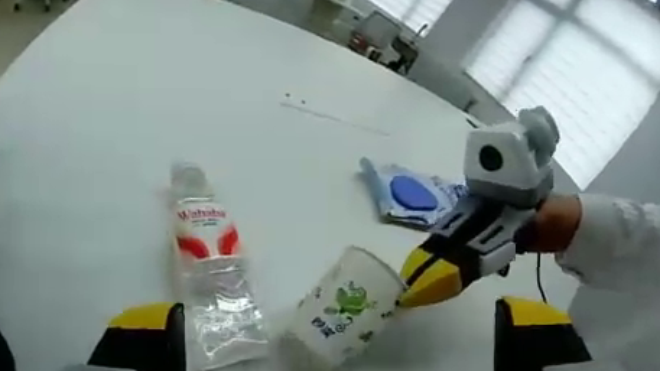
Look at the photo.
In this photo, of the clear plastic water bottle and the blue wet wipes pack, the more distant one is the blue wet wipes pack.
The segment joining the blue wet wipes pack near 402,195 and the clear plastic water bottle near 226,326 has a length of 35.0 cm.
